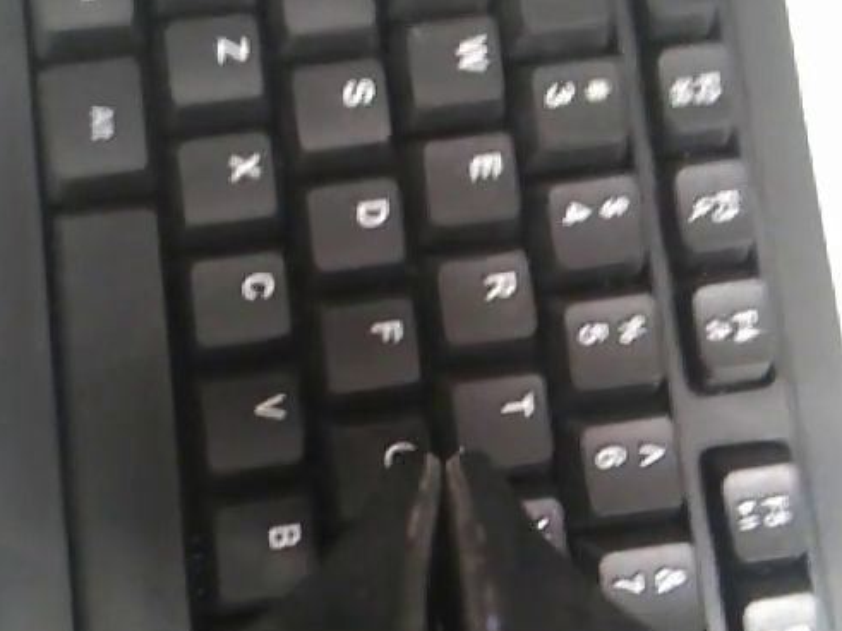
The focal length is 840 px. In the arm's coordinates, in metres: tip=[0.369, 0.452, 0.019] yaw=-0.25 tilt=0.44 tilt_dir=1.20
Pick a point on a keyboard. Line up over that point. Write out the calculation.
Keyboard: at (300, 216)
Going straight down, the gripper lands at: (436, 545)
Gap right in the image ≈ -0.022 m
Gap up in the image ≈ 0.050 m
Image right, in the arm's axes = (cos(yaw), sin(yaw)) = (cos(-0.25), sin(-0.25)) = (0.969, -0.247)
Image up, in the arm's axes = (-sin(yaw), cos(yaw)) = (0.247, 0.969)
Move = gap right * image right + gap up * image up = -0.022 * (0.969, -0.247) + 0.050 * (0.247, 0.969) = (-0.009, 0.054) m
New position = tip + move = (0.369, 0.452) + (-0.009, 0.054) = (0.360, 0.506) m
Length of the move = sqrt((-0.009)^2 + 0.054^2) = 0.055 m
Already lined up (within 0.02 m)? 0.055 >= 0.02, so no
